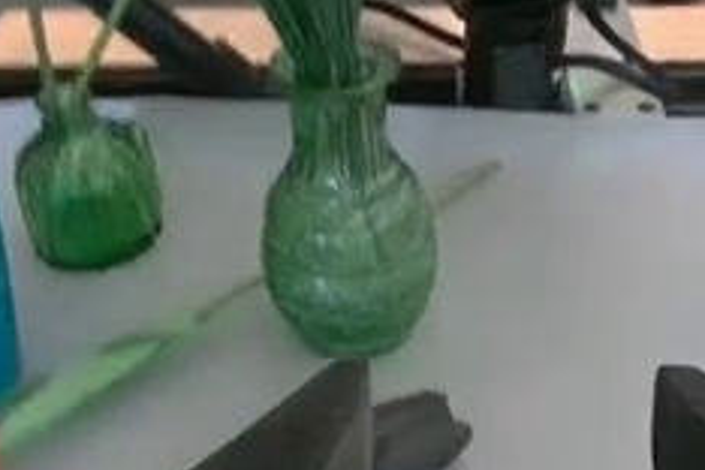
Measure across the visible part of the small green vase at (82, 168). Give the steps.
True size ≈ 6.5 cm
Endpoints: (15, 185), (152, 151)
Apparent size = √((152 − 15)² + (185 − 151)²) = 141 px
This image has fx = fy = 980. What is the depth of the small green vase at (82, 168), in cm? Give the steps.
Depth = focal length × true size / apparent size = 980 × 6.5 / 141 = 45.2 cm
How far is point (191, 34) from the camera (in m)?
0.520
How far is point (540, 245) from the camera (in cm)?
47.5
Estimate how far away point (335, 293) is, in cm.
39.7
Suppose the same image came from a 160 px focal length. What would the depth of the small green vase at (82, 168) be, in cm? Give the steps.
Depth = focal length × true size / apparent size = 160 × 6.5 / 141 = 7.4 cm
